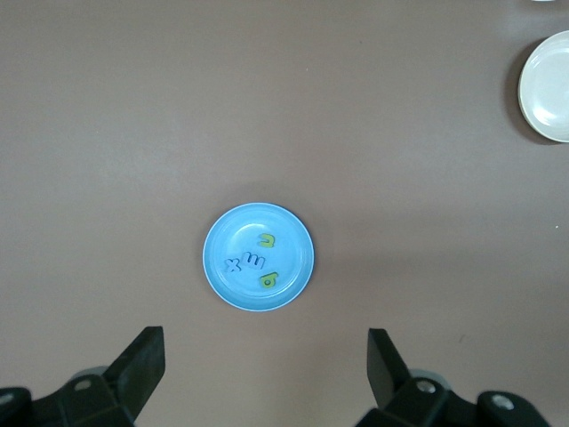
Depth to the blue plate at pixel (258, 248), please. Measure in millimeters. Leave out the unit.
641
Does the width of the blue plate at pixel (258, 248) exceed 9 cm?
Yes
